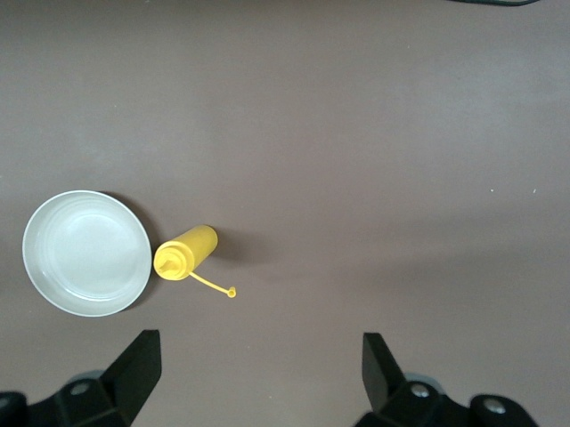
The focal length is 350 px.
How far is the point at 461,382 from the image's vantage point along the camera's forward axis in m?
0.570

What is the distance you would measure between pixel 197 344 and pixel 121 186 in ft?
0.930

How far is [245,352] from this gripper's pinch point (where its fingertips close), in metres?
0.442

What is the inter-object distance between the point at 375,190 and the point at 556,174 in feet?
0.907

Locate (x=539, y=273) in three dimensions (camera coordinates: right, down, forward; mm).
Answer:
(400, 93, 542)

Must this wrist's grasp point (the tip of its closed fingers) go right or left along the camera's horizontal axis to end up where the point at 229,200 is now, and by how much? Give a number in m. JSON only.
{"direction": "left", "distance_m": 0.078}

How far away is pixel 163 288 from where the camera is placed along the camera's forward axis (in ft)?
1.822

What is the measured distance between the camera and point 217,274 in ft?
1.802

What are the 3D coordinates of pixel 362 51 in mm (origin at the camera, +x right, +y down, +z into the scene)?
(110, -239, 499)

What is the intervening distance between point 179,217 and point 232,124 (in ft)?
0.540

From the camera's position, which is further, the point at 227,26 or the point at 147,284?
the point at 147,284

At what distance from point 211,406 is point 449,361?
40.7 cm

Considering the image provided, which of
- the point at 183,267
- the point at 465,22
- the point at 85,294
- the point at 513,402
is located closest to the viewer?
the point at 513,402

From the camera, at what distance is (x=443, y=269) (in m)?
0.544

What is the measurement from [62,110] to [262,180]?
0.320m

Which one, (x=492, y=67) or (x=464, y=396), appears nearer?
(x=492, y=67)

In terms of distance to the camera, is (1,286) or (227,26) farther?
(1,286)

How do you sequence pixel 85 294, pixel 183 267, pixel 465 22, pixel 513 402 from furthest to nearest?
pixel 85 294
pixel 465 22
pixel 183 267
pixel 513 402

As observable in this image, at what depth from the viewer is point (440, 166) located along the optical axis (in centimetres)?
52.1

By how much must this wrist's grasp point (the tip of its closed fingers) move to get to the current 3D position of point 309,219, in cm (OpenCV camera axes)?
(4.5, -5.3, 37.0)

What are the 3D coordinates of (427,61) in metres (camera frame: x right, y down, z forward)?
(0.204, -0.224, 0.500)

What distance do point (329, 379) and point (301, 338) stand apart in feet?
0.286

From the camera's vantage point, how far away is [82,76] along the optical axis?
20.09 inches

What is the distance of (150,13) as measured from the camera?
49.6cm

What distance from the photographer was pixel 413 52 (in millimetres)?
499

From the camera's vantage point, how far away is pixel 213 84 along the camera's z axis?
50.9 centimetres

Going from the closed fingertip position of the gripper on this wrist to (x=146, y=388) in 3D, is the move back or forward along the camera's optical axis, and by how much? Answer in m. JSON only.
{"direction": "back", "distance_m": 0.028}
